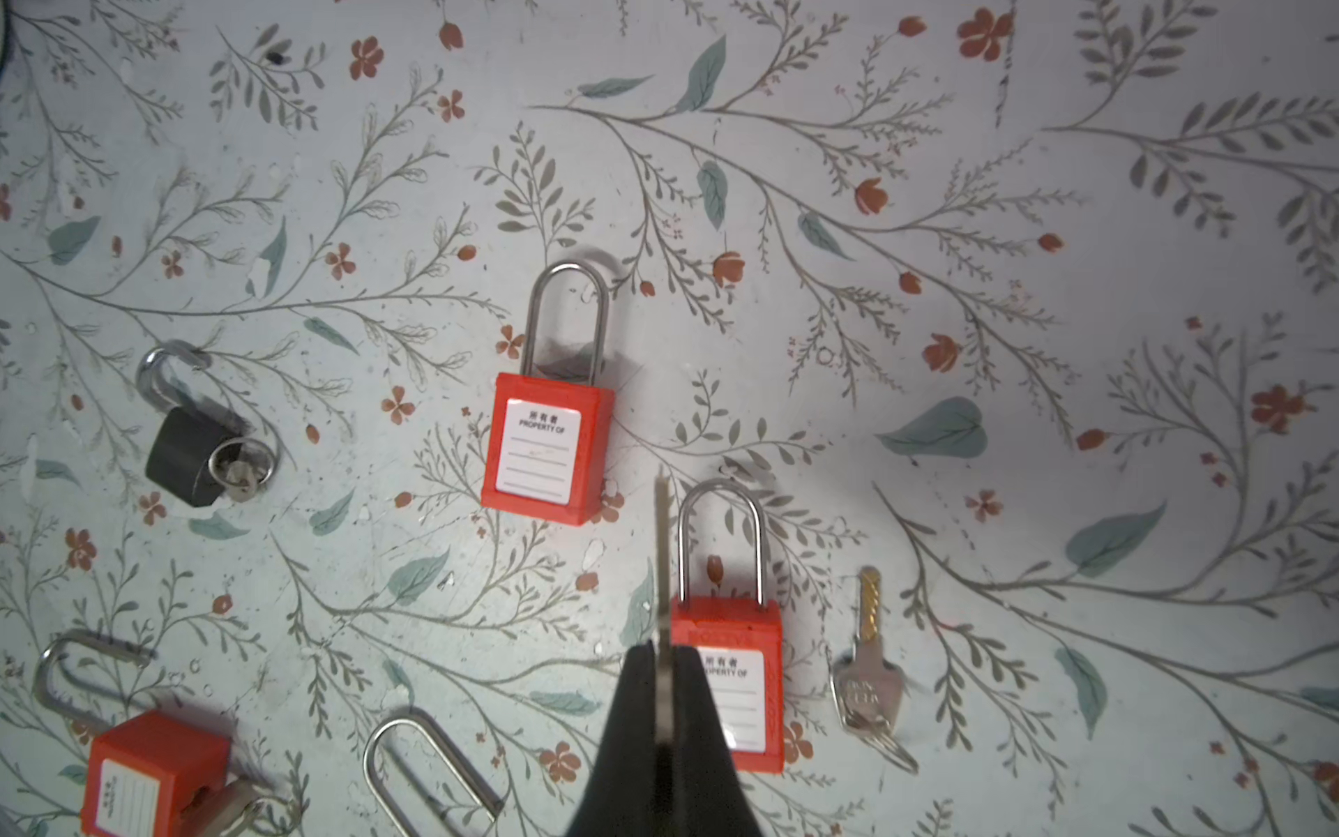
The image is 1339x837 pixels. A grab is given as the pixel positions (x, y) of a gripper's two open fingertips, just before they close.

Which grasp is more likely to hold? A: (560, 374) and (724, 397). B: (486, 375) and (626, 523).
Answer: B

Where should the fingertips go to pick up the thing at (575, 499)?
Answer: [[483, 430], [636, 460]]

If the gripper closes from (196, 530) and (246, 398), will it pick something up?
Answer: Yes

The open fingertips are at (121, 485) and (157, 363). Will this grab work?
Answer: No

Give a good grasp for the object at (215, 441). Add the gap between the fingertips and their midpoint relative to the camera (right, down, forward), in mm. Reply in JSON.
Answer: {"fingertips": [[200, 526], [236, 398]], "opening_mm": 55, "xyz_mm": [-193, 24, 203]}

